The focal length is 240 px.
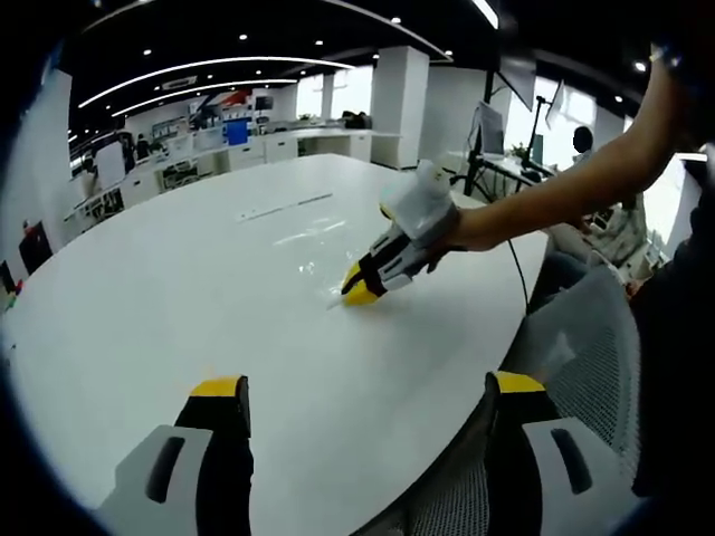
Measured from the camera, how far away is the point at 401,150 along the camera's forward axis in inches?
161.88

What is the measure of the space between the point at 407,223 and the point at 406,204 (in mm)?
20

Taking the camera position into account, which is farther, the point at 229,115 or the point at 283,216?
the point at 229,115

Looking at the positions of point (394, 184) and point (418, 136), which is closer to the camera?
point (394, 184)

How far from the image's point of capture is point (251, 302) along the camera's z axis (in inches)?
12.33

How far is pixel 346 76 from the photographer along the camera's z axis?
467.8 cm

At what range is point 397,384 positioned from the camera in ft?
0.772

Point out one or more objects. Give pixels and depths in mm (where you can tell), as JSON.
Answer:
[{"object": "seated person", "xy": [580, 147]}, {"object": "bag", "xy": [307, 243], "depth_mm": 448}, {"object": "grey mesh chair", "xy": [587, 363]}, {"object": "stand", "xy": [474, 163], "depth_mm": 866}]

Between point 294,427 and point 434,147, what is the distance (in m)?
5.421

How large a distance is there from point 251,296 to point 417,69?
5.055 metres

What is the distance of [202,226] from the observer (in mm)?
489

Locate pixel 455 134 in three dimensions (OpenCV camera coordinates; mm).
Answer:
(1913, -2825, 4111)

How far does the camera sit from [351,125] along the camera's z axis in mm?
4221

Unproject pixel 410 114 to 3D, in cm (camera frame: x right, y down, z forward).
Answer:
(90.0, -298.7, 379.4)

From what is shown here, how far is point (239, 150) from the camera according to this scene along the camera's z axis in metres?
2.020

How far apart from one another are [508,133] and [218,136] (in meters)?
4.732

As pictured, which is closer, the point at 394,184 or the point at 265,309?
the point at 394,184

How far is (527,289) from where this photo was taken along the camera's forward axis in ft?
1.270
